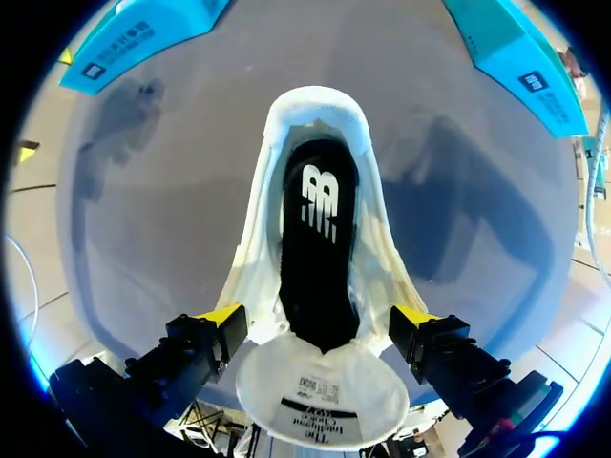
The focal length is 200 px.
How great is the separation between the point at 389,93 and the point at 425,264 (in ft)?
0.65

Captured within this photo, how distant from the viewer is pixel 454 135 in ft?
0.59

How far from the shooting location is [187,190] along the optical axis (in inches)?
7.20

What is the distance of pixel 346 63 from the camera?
164mm

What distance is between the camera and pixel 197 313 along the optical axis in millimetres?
208

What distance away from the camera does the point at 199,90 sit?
16.1cm

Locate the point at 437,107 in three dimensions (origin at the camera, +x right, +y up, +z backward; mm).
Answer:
(143, 154, -175)

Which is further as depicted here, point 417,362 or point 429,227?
point 429,227

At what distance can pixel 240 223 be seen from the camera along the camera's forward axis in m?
0.19

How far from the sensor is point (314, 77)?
16.7 cm

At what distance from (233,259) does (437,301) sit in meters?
0.25

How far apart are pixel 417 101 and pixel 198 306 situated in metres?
0.36

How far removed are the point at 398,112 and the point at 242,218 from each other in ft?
0.66

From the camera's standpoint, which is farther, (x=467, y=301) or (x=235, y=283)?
(x=467, y=301)

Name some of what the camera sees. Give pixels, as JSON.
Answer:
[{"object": "shoe", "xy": [320, 182]}, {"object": "black insole", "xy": [320, 248]}, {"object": "white tongue", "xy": [320, 405]}]

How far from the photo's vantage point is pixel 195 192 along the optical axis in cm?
18.4

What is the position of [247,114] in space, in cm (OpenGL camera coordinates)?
(-7.4, 12.4, -17.2)

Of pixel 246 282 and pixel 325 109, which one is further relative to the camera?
pixel 246 282
